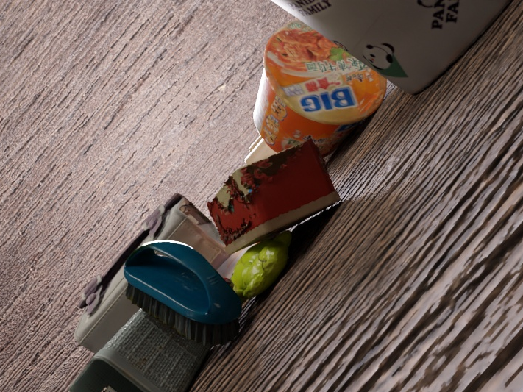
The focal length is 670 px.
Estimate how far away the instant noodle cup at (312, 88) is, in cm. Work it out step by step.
Edge pixels: (268, 39), (372, 113)
Physical span parallel to the image plane: about 15.7 cm
Apparent span = sqrt((372 - 268)^2 + (113 - 39)^2) = 128 px
Distance from the camera = focal length * physical span / apparent span = 670 * 15.7 / 128 = 82.2 cm
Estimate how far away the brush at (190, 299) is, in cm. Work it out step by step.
Edge pixels: (127, 257), (238, 331)
Physical span parallel to the image plane: about 12.1 cm
Apparent span = sqrt((238 - 127)^2 + (331 - 257)^2) = 133 px
Distance from the camera = focal length * physical span / apparent span = 670 * 12.1 / 133 = 61.0 cm
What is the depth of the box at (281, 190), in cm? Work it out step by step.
Edge pixels: (213, 221), (326, 170)
Physical span parallel to the image plane: about 12.0 cm
Apparent span = sqrt((326 - 213)^2 + (221 - 170)^2) = 124 px
Distance from the camera = focal length * physical span / apparent span = 670 * 12.0 / 124 = 64.8 cm
